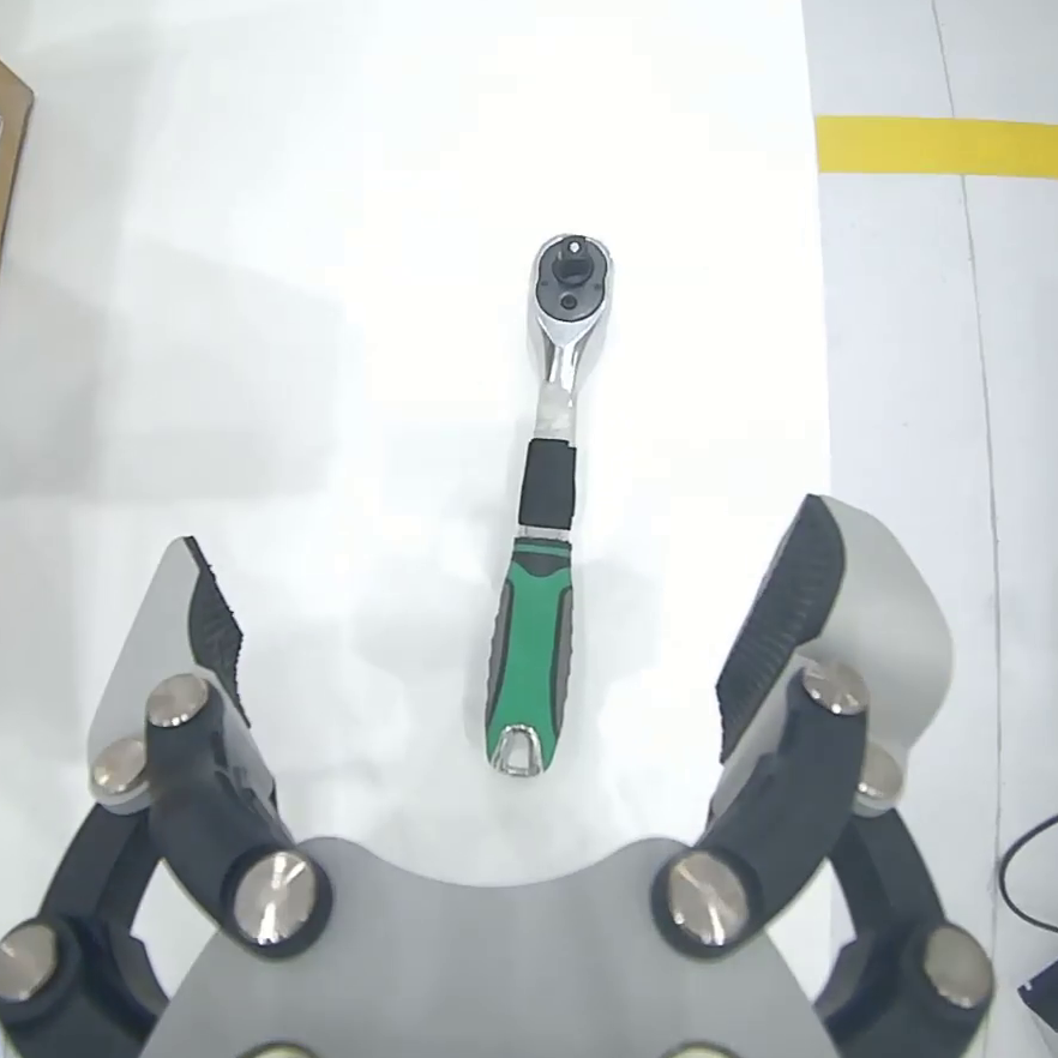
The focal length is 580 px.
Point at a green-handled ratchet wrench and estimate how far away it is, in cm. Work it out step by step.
Position in the image: (570, 290)
Opposite edges: (517, 774), (578, 236)
Span in pixels = √((578 - 517)² + (774 - 236)²) = 541 px
Actual span ≈ 20.2 cm
Distance = focal length × actual span / span in pixels = 580 × 20.2 / 541 = 21.7 cm
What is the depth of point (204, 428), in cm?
25.4
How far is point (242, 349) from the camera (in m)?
0.25
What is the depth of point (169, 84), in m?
0.26
